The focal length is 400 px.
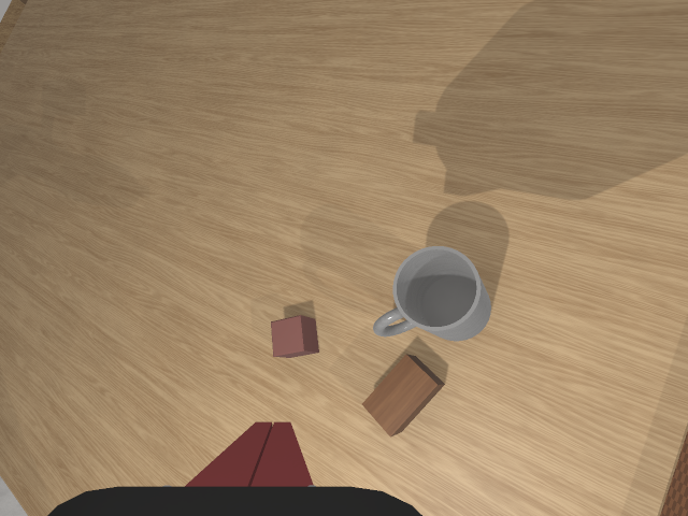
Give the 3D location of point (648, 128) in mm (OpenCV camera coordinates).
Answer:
(277, -118, 378)

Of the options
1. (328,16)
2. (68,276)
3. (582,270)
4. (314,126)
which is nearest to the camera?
(582,270)

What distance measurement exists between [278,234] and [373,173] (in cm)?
14.4

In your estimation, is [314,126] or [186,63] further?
[186,63]

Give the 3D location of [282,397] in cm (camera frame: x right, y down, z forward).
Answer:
(-7.3, 16.0, 45.2)

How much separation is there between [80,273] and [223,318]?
0.336 meters

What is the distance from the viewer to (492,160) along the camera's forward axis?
1.402ft

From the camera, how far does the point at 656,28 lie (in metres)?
0.398

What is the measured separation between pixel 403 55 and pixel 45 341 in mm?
725

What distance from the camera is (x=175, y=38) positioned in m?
0.729

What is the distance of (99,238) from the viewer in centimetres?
66.6

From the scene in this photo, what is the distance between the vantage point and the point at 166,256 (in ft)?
1.929

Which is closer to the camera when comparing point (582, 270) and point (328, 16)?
point (582, 270)

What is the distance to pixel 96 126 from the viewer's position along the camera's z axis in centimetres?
76.4

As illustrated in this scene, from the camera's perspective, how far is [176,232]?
59.2 cm

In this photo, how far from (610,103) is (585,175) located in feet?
0.252

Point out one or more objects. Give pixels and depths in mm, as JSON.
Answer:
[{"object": "block", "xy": [295, 337], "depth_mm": 422}, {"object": "mug", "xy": [438, 296], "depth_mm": 408}]

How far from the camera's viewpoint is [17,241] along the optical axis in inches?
30.42
